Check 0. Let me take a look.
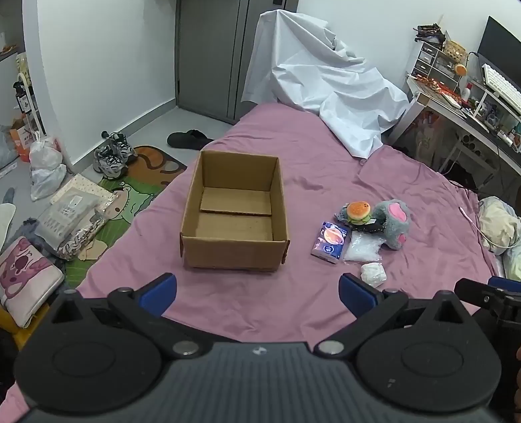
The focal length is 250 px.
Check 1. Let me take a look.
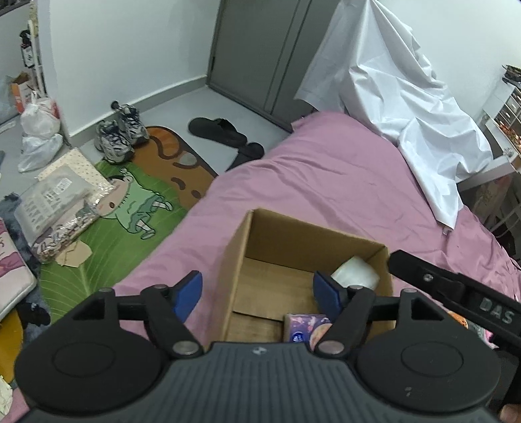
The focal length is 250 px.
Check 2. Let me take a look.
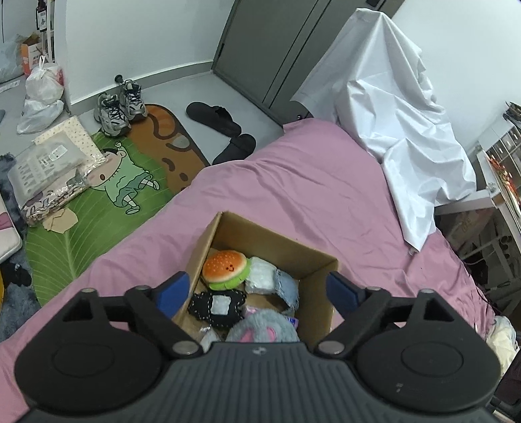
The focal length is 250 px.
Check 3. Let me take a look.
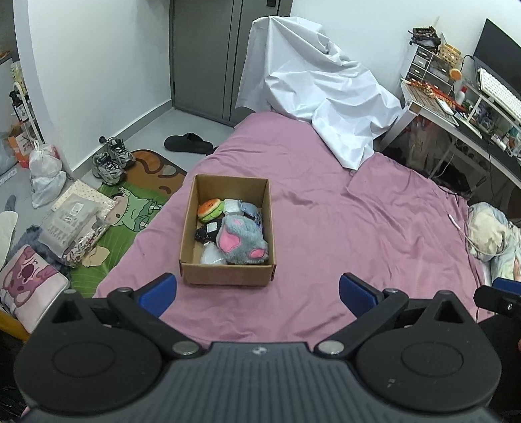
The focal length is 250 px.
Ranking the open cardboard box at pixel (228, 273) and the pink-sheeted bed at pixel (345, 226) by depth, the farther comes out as the pink-sheeted bed.
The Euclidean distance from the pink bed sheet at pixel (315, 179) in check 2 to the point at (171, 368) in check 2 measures forty-four centimetres.
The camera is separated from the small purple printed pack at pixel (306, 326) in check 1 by twenty-three centimetres.
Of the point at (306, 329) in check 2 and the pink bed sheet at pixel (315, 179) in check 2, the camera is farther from the pink bed sheet at pixel (315, 179) in check 2.
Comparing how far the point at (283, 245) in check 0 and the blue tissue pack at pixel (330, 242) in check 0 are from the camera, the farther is the blue tissue pack at pixel (330, 242) in check 0.
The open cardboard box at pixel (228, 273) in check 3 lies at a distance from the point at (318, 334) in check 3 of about nineteen centimetres.
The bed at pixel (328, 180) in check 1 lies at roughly forty-one centimetres from the camera.
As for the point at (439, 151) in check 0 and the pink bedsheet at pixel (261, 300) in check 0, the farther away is the point at (439, 151) in check 0.
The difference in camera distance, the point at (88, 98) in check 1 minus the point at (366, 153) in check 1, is thirty-one centimetres.
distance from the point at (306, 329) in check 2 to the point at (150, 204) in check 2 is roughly sixty-nine centimetres
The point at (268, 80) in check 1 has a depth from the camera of one hundred fifteen centimetres.
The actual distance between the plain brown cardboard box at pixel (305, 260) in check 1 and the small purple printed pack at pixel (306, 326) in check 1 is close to eight centimetres.
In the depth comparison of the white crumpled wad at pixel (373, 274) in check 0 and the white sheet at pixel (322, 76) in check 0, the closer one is the white crumpled wad.
